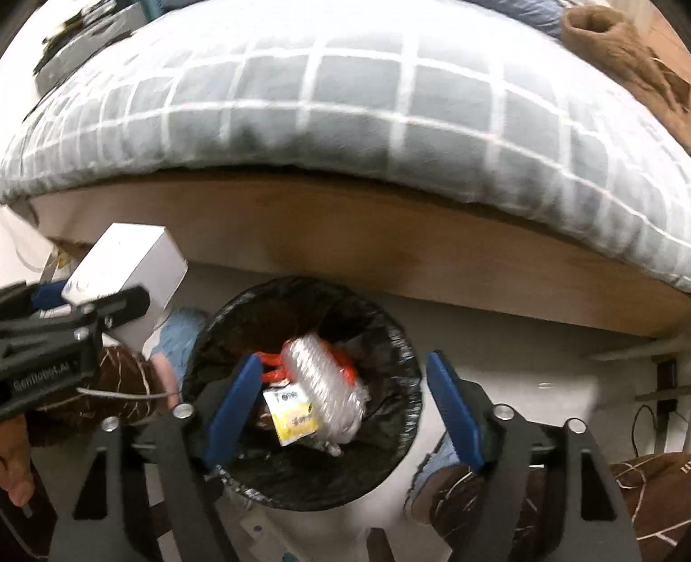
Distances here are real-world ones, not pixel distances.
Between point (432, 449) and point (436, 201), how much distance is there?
0.497 m

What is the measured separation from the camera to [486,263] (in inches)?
9.14

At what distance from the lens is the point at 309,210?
21.5 cm

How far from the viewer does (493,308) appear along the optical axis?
31.8cm

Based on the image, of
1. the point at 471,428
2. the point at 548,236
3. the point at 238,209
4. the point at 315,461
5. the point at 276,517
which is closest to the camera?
the point at 471,428

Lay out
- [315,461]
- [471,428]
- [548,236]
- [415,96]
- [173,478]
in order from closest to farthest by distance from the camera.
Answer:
1. [173,478]
2. [471,428]
3. [415,96]
4. [548,236]
5. [315,461]

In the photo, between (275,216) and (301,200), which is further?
(275,216)

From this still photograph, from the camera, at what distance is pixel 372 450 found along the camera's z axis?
30.1cm

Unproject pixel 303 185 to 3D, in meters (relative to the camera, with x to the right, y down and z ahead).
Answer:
(-0.030, -0.069, 0.190)

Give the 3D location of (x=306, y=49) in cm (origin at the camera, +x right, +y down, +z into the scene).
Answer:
(-2.2, -12.9, 11.4)

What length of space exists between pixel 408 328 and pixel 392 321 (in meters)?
0.265

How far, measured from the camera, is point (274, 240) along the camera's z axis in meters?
0.269

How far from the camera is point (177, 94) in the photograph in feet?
0.402

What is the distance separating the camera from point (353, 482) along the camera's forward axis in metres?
0.251

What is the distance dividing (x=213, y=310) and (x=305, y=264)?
1.256 feet

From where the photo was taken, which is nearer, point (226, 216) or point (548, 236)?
point (548, 236)

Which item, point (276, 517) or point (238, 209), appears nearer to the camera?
point (238, 209)

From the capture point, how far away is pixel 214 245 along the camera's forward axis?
0.301m

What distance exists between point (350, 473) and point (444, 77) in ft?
1.253

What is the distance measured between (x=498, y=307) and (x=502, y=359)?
0.302 m

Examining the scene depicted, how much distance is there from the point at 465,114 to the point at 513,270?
0.565 ft

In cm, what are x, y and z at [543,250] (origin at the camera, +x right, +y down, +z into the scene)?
(16.7, -2.7, 19.1)

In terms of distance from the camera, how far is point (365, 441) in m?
0.337
